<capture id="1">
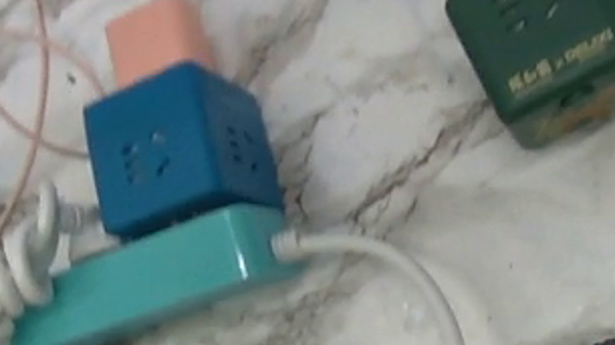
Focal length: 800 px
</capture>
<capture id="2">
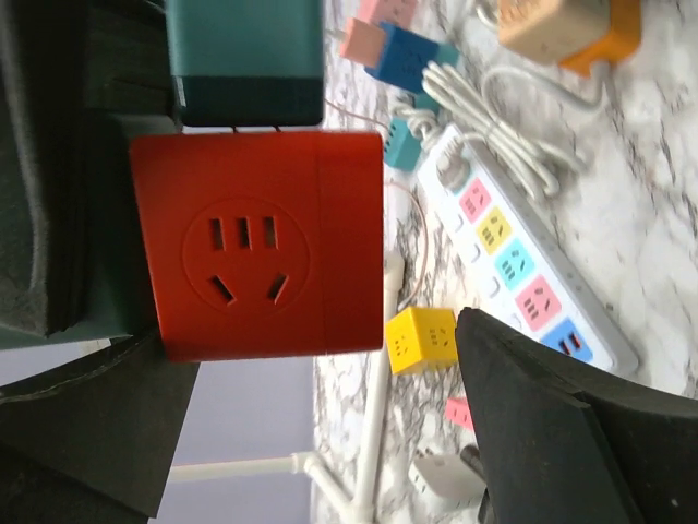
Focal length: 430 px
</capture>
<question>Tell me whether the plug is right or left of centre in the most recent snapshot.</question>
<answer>right</answer>
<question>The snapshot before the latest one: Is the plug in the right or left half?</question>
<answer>right</answer>
